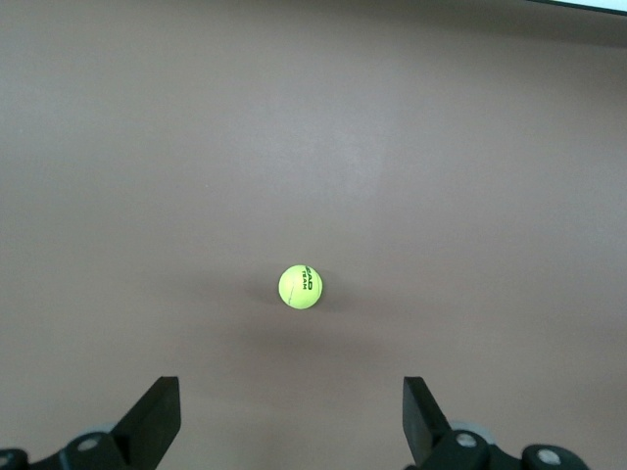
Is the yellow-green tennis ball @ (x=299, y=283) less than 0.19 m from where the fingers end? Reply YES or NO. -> NO
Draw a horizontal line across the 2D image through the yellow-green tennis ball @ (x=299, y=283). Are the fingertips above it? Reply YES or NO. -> NO
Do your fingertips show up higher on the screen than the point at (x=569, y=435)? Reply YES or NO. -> YES
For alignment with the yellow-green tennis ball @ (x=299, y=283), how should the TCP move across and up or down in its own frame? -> left: 0.015 m; down: 0.036 m
